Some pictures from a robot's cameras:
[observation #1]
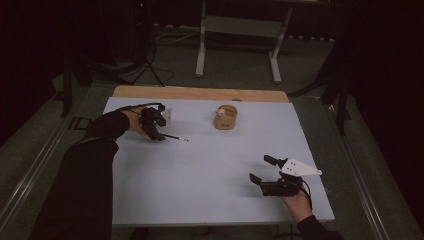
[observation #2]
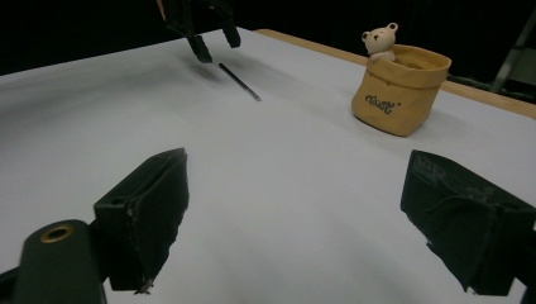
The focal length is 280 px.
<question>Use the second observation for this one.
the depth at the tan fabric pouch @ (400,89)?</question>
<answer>Approximately 272 millimeters</answer>
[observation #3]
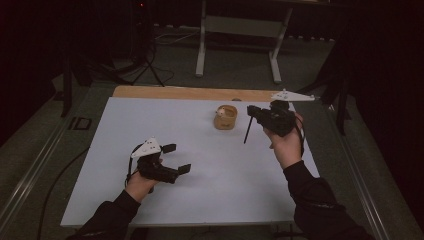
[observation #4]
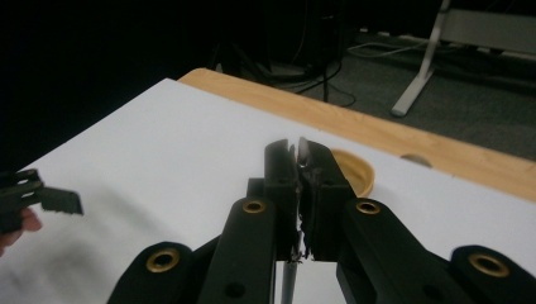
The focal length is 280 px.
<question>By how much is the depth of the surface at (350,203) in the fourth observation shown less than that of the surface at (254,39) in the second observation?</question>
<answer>516 millimeters</answer>
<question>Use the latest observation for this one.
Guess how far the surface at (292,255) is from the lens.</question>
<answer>Approximately 82 millimeters</answer>
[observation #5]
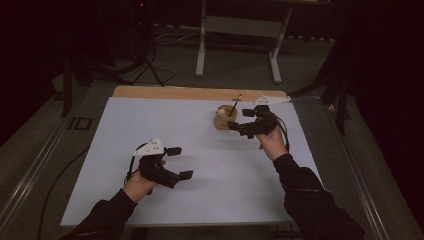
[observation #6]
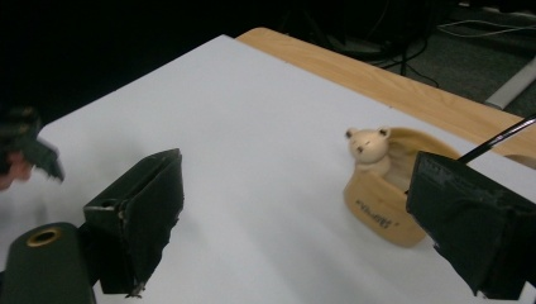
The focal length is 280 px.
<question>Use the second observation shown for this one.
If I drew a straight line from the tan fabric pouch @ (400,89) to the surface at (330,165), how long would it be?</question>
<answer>Approximately 104 millimeters</answer>
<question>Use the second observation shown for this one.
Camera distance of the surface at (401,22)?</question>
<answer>Approximately 1548 millimeters</answer>
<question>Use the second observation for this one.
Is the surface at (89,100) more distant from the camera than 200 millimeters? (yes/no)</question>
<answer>Yes</answer>
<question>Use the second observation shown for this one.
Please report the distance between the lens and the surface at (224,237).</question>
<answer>Approximately 202 millimeters</answer>
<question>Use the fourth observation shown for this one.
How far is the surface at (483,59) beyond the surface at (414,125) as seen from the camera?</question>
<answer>Approximately 317 millimeters</answer>
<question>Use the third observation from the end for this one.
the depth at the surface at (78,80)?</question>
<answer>Approximately 997 millimeters</answer>
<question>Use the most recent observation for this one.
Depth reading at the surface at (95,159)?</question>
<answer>Approximately 386 millimeters</answer>
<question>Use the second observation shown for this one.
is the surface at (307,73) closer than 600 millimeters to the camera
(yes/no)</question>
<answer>Yes</answer>
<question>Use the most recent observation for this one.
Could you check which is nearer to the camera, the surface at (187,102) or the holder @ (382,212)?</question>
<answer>The holder @ (382,212)</answer>
